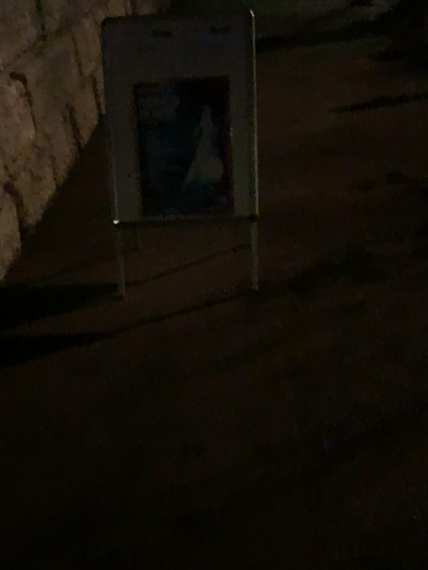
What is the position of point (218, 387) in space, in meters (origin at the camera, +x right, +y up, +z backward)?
(0.02, -0.36, -2.63)

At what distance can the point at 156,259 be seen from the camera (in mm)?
3695

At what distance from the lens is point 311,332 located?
296cm

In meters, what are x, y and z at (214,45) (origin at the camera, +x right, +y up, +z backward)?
(0.00, 1.01, -3.10)

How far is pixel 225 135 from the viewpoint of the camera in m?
3.14

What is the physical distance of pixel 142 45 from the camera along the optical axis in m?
3.12

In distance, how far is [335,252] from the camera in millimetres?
3664

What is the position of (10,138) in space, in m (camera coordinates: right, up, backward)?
(-1.08, 0.78, -3.88)

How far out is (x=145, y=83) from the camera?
10.2ft

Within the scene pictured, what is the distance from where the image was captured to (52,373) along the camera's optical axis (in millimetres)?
2772

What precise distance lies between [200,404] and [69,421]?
0.44 m

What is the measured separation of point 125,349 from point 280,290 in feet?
2.63

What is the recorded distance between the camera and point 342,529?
1955mm

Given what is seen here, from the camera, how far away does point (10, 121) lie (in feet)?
12.8
